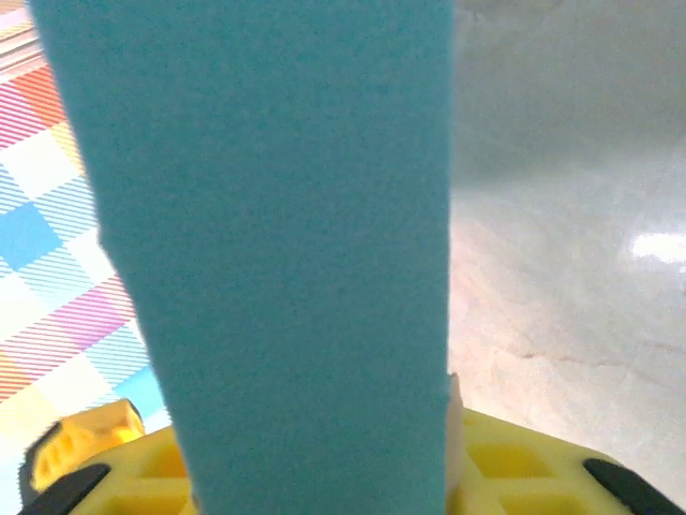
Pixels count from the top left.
Question: How much is the distance from the box near [280, 236] to pixel [579, 254]?
[A] 4.5 inches [B] 2.3 inches
Answer: [A] 4.5 inches

Question: does the camera sit more than 0.71 inches from the box near [280, 236]
[A] No [B] Yes
Answer: [B] Yes

Question: Pixel [23, 204] is less than 10 inches from camera, true?
[A] No [B] Yes
Answer: [A] No

Question: how far between pixel [565, 358] and pixel [669, 482]
[A] 3.7 inches [B] 6.4 inches [C] 2.2 inches [D] 1.2 inches
Answer: [C] 2.2 inches

Question: Depth check: which is nearer the camera, pixel [565, 358] or pixel [579, 254]?
[A] pixel [565, 358] [B] pixel [579, 254]
Answer: [B] pixel [579, 254]

